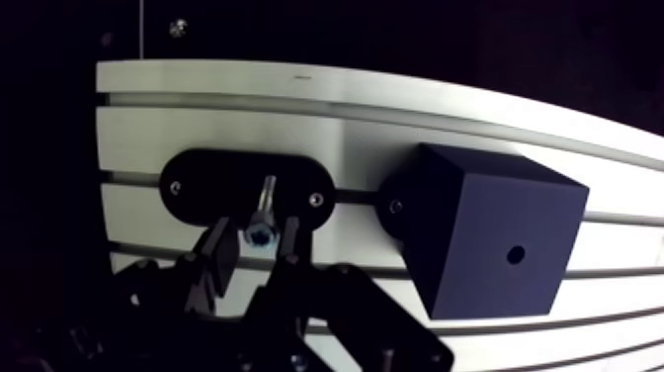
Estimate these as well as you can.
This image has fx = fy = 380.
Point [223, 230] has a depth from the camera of 15.9 cm.
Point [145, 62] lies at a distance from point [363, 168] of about 14.5 cm.
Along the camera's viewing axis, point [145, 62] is 19.5 cm out.
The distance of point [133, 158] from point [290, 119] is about 10.2 cm.
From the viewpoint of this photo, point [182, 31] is 19.3 cm away.
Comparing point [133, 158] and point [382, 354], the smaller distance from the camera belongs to point [382, 354].
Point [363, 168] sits 22.1 cm from the camera.
